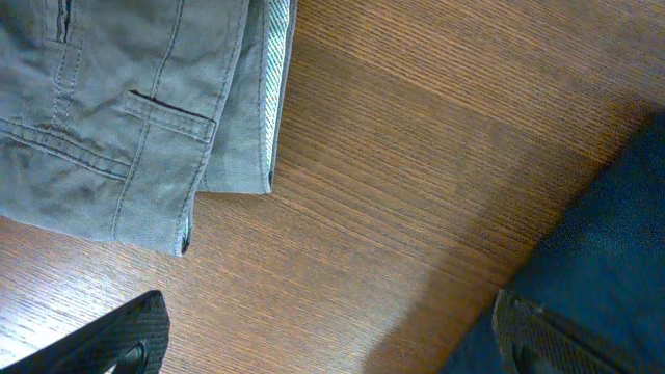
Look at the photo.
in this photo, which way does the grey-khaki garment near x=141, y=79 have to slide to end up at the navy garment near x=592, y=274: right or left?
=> right
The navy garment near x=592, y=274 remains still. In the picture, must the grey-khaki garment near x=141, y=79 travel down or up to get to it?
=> down
